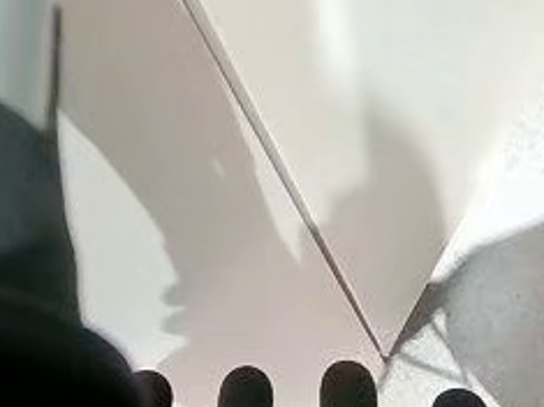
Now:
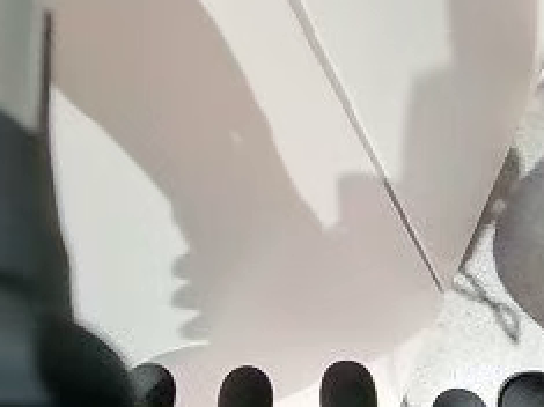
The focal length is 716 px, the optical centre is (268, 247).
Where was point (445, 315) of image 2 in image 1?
[391, 379]
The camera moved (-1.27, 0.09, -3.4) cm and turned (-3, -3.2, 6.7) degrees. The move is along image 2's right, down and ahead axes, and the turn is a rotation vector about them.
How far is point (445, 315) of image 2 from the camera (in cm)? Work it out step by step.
In image 1: (391, 379)
Lens distortion: small
Without the rotation = (391, 379) rotated by (3, 3.2, -6.7) degrees = (444, 324)
Disparity in y = 324 - 315 = 9 px, too small to triangulate
Depth by eye ≈ 57.6 cm
